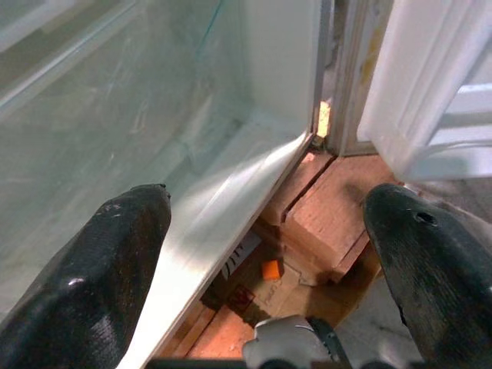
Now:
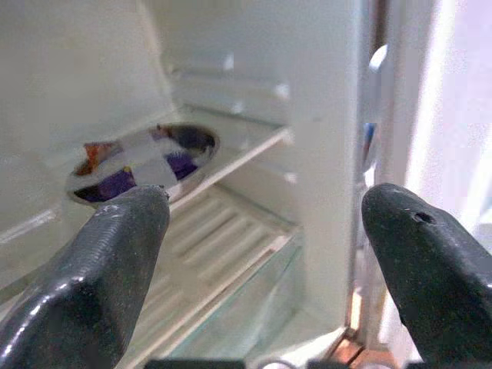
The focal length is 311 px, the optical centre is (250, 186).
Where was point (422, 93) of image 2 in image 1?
out of view
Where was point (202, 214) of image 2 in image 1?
out of view
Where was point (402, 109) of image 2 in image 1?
out of view
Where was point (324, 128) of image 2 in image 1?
out of view
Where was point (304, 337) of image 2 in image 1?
[255, 153]
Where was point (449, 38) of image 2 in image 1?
out of view
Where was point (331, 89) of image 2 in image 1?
out of view
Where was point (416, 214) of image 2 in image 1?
on the gripper
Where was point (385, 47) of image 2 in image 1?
out of view
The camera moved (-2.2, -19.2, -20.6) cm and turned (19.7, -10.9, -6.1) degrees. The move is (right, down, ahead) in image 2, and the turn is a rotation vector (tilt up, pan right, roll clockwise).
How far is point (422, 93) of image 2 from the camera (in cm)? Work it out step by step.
Match in image 1: out of view, so can't triangulate
Estimated depth: about 25.5 cm
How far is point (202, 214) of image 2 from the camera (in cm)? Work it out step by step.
Match in image 1: out of view, so can't triangulate
Estimated depth: about 53.7 cm
